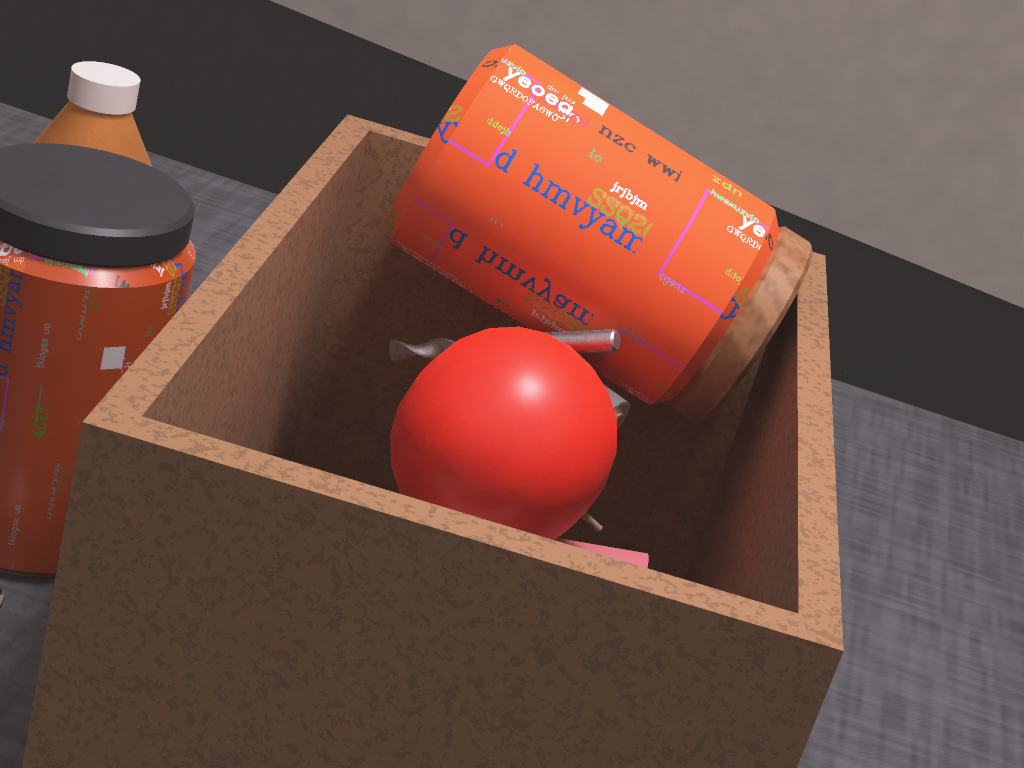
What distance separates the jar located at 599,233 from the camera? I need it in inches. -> That's 25.0 inches.
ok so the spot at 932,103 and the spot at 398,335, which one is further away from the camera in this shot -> The spot at 932,103 is farther.
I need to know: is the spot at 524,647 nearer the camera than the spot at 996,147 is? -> yes
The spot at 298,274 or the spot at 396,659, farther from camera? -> The spot at 298,274 is the more distant one.
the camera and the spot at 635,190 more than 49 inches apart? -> no
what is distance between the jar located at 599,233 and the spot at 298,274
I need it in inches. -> About 4.3 inches, straight-line.
